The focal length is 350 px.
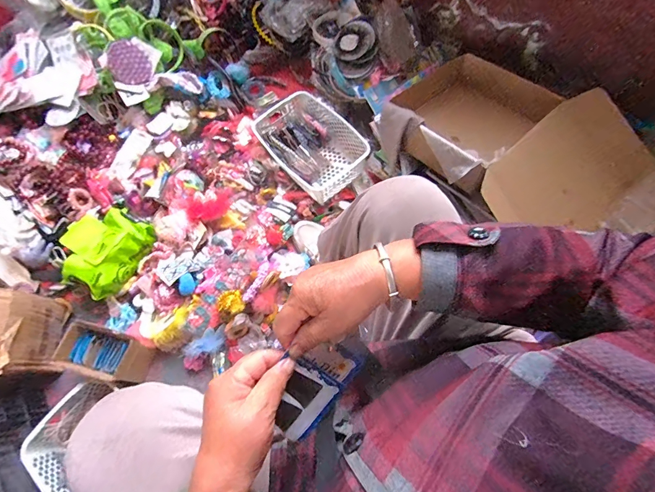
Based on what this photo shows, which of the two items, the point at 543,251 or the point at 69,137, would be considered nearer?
the point at 543,251

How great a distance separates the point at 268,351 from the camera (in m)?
0.322

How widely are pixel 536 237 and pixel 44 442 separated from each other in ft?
2.996

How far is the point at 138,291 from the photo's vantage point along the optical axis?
845mm

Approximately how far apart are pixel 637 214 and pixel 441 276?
0.781 metres

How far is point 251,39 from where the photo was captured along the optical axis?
1.141m

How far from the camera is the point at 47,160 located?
868 millimetres

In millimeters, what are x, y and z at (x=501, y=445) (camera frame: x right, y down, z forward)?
(92, 105, 189)

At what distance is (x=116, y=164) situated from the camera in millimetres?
925

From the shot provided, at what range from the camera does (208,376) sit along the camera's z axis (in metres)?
0.806

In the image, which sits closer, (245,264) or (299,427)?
(299,427)

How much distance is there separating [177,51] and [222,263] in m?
0.648

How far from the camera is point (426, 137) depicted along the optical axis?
30.18 inches

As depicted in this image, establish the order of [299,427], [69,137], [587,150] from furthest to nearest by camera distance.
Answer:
[69,137]
[587,150]
[299,427]

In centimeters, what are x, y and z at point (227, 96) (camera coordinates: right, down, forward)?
(-29.7, -44.4, 104.3)

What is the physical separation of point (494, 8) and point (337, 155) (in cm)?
59.4

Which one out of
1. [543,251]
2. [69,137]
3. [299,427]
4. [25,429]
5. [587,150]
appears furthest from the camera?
[69,137]

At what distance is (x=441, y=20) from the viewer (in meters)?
1.073

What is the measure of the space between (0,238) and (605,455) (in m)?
1.155

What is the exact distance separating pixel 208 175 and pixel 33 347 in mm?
528

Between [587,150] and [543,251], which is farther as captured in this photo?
[587,150]

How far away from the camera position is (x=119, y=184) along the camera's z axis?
0.910m

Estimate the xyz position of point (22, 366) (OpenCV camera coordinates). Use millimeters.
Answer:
(-593, 234, 682)
